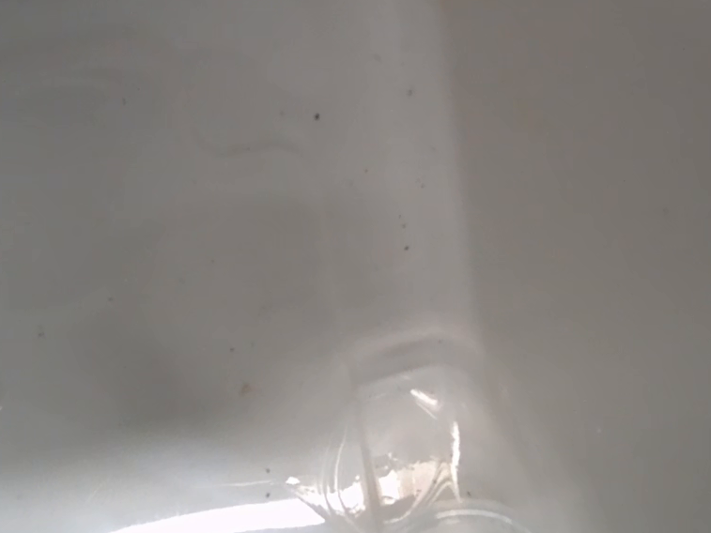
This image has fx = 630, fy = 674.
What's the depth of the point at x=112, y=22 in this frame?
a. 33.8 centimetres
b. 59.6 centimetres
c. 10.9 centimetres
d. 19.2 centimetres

c

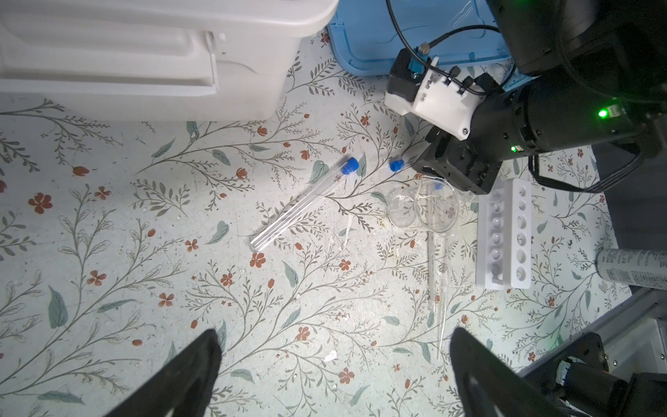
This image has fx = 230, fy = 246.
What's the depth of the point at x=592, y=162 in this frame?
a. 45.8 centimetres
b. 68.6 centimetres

a

